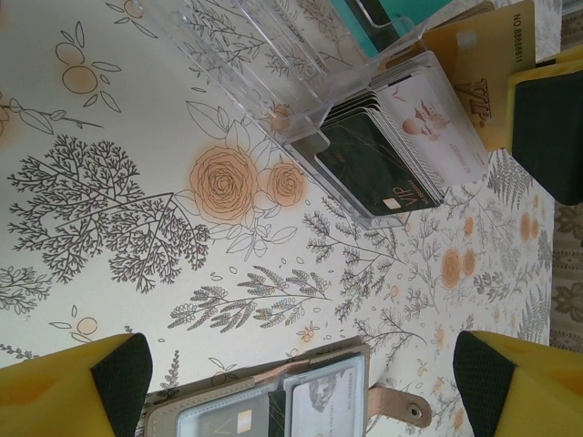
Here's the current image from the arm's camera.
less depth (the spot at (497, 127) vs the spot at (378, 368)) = spot at (497, 127)
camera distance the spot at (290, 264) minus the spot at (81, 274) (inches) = 2.8
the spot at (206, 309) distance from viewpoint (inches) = 7.2
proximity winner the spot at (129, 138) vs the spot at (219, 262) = spot at (129, 138)
